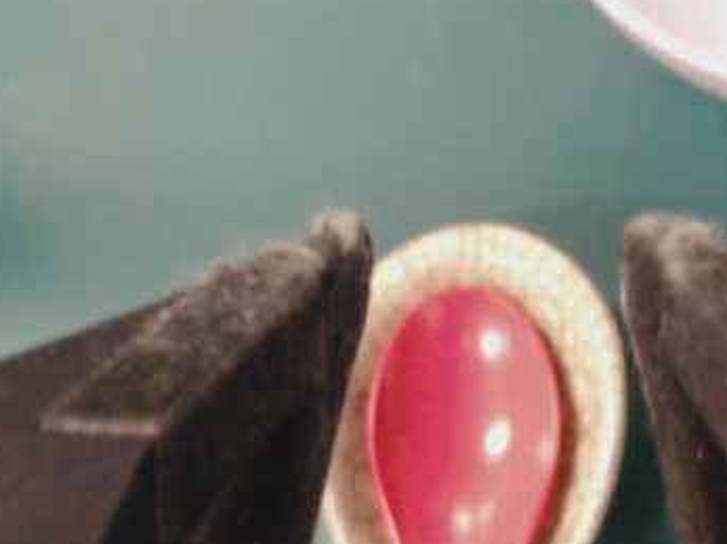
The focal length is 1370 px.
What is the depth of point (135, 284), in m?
0.333
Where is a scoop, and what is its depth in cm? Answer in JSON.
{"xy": [465, 408], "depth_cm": 27.7}
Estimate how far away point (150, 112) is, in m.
0.357
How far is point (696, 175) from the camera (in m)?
0.319
